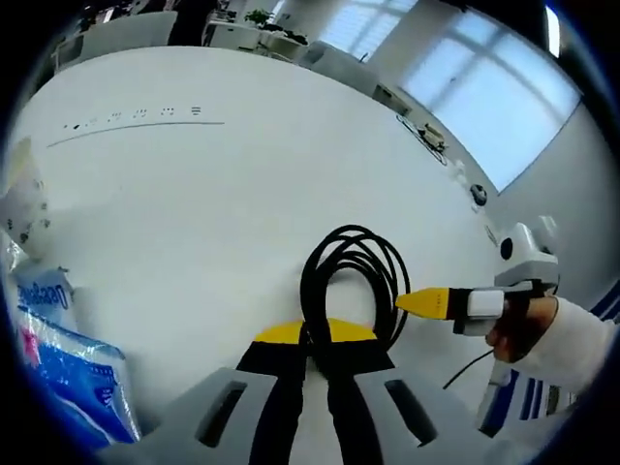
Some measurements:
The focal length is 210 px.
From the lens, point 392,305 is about 175 millimetres away.
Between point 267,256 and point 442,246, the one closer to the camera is point 267,256.
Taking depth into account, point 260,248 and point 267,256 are 9 millimetres apart.
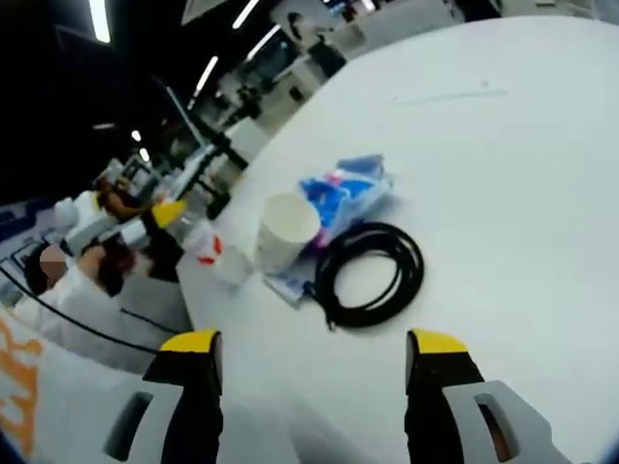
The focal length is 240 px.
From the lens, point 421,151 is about 288 millimetres away.
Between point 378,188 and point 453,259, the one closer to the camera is point 453,259.
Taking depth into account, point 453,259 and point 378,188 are 109 millimetres apart.
